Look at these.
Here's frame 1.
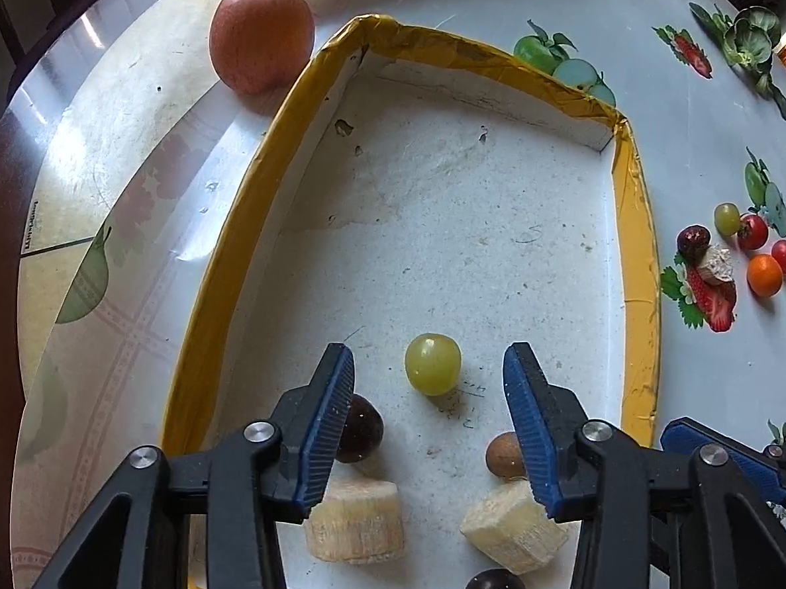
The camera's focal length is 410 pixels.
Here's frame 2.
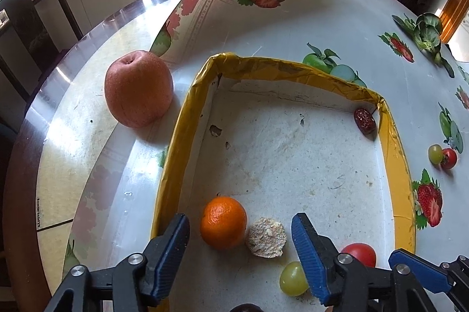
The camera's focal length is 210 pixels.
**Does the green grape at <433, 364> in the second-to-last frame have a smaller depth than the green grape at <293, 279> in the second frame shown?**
No

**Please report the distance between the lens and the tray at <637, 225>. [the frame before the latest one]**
8.1 inches

